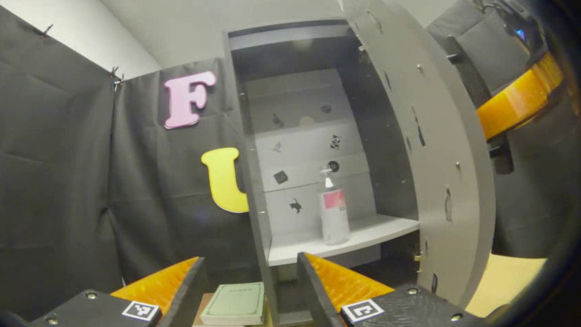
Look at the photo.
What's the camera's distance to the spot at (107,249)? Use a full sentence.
In camera coordinates, the spot at (107,249) has a depth of 0.705 metres.
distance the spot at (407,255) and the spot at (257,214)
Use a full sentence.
The straight-line distance between the spot at (407,255) and the spot at (257,214) is 0.435 metres.
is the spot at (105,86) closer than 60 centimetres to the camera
No
